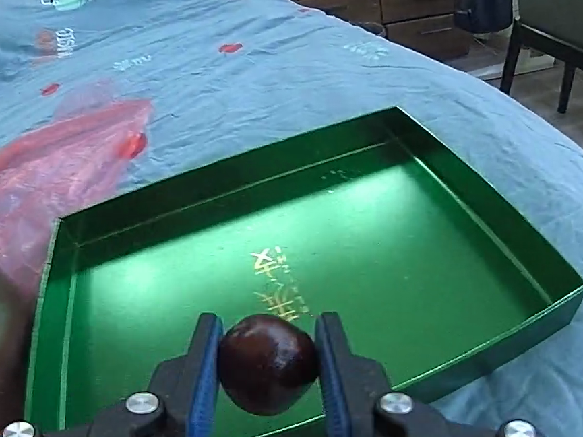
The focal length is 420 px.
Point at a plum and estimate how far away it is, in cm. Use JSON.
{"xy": [267, 363], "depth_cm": 10.6}
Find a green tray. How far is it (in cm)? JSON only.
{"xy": [414, 197], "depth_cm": 28.4}
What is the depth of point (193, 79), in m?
0.568
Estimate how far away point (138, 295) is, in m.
0.272
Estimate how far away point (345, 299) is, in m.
0.235
